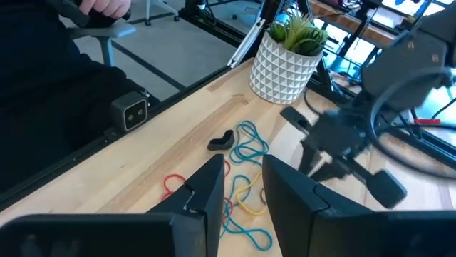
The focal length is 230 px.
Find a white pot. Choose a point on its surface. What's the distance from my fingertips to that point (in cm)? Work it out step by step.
Where the fingertips would meet: pixel (249, 166), depth ~ 10.9 cm
White pot: pixel (283, 68), depth ~ 46.6 cm
Forward = object depth - fingertip depth = 46.6 - 10.9 = 35.7 cm
Right of the fingertips ~ 10.4 cm
Down from the fingertips ~ -13.5 cm
Straight-line distance = sqrt(forward**2 + right**2 + down**2) = sqrt(35.7**2 + 10.4**2 + (-13.5)**2) = 39.6 cm
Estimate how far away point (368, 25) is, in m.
1.42
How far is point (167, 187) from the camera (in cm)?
31.7
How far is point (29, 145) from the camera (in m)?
0.47
